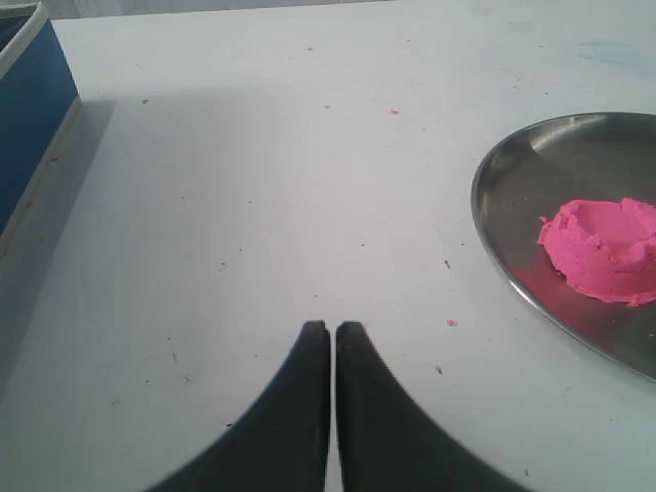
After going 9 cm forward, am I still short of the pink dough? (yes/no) Yes.
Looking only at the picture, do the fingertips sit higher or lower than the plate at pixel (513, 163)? Lower.
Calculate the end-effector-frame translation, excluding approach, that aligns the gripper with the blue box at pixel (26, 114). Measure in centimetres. Left: 23.1 cm, up: 1.3 cm.
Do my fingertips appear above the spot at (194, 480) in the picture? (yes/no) Yes.
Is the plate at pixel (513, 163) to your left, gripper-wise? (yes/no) No.
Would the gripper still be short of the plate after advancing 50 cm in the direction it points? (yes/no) No.
